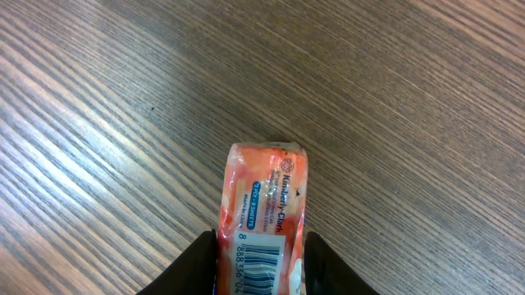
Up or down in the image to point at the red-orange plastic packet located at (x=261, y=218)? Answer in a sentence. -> Nudge it up.
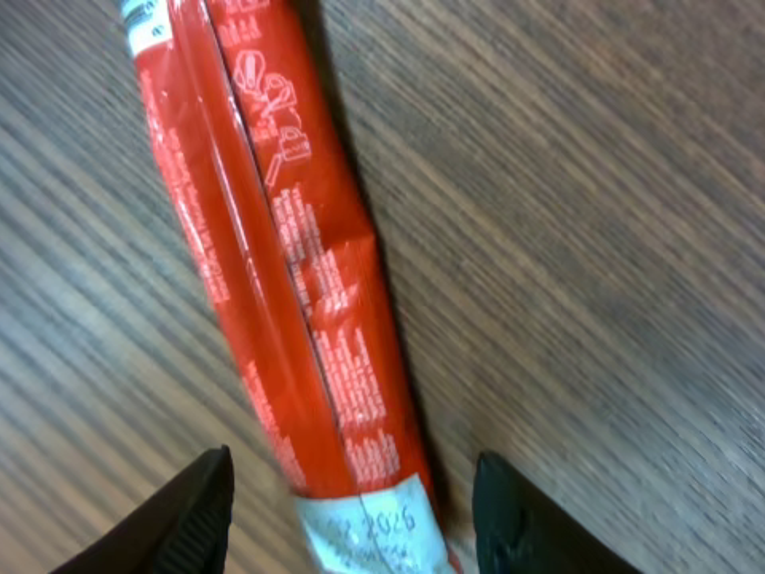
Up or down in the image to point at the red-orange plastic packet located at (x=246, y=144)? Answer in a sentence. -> Nudge it up.
